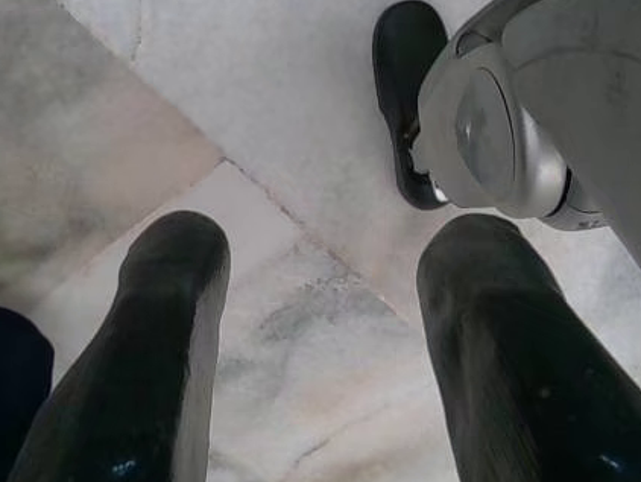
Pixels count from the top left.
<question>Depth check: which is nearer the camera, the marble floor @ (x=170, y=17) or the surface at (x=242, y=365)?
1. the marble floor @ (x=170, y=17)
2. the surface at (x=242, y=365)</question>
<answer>1.</answer>
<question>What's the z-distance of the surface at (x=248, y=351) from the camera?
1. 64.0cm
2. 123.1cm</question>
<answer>1.</answer>
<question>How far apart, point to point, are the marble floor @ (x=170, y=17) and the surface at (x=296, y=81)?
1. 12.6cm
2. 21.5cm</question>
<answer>1.</answer>
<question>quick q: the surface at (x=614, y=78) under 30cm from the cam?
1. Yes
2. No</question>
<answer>1.</answer>
